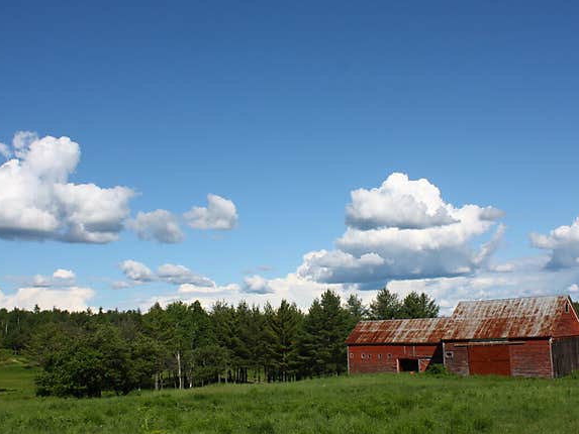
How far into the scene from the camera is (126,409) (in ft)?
80.9

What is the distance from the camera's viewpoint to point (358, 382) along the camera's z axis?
153 ft

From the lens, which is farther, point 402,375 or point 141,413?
point 402,375

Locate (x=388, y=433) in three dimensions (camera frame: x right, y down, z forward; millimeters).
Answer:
(2603, 5700, 15160)

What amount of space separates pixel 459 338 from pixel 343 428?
36979mm

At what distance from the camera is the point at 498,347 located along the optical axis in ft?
158

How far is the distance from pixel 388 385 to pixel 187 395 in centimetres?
1452

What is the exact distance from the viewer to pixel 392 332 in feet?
197

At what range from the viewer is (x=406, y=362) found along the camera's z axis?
57.9 m

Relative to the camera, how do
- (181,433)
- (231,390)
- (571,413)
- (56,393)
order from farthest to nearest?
1. (56,393)
2. (231,390)
3. (571,413)
4. (181,433)

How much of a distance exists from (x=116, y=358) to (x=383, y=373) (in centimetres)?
2453

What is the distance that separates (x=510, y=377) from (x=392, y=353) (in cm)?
1489

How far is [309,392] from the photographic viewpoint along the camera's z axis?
3480cm

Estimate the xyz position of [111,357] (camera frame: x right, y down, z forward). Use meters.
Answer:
(-15.47, 12.36, 51.08)

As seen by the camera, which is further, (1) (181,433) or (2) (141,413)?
(2) (141,413)

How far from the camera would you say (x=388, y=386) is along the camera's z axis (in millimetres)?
39719

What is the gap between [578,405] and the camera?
22.4 m

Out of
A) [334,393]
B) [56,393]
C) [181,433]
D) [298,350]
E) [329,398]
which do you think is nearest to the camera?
[181,433]

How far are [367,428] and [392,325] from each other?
4697 centimetres

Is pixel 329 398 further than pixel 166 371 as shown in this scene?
No

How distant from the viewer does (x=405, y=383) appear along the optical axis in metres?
42.6

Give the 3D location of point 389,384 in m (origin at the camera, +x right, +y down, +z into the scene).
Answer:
(7.33, 12.26, 42.24)

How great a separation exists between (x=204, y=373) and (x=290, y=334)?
13.0m
